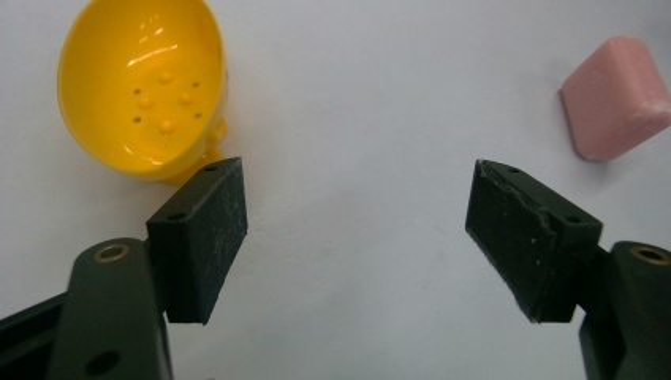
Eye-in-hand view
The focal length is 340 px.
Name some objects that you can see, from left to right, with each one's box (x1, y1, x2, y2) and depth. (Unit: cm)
1. yellow plastic cup: [59, 0, 228, 184]; 19.1 cm
2. pink block: [560, 36, 671, 162]; 22.3 cm

